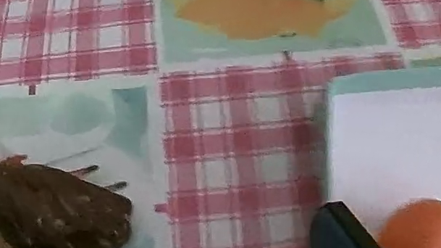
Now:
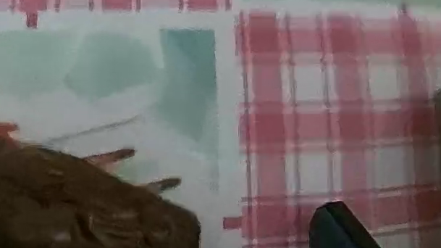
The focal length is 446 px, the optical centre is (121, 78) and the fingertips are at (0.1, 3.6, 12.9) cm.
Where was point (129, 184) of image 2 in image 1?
[88, 182]
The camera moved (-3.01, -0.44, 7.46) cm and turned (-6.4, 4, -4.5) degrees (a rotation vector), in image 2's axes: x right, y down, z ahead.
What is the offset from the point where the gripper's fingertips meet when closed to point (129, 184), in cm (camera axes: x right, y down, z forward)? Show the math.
In image 1: (88, 182)
Lens distortion: small
Corrected for the turn = (88, 182) rotated by (6.4, -4, 4.5) degrees = (51, 127)
Parallax in x = 51 − 129 = -78 px
Pixels from centre = 51 − 121 = -70 px
Depth = (focal length × move right − pixels from centre × move ahead) / parallax = (446 × (-3.01) − (-70) × 7.46) / (-78) = (-1342.46 − (-522.2)) / (-78) = -820.26 / (-78) = 10.5 cm
Right of the camera = (x − centre x) × depth / focal length = (129 − 121) × 10.5 / 446 = 0.2 cm
Down from the camera = (y − centre y) × depth / focal length = (184 − 78) × 10.5 / 446 = 2.5 cm
Offset = (right, down, depth) − fingertips = (0.2, 2.5, 10.5) − (0.1, 3.6, 12.9) = (0.1, -1.1, -2.4) cm
Between the fingers? maybe
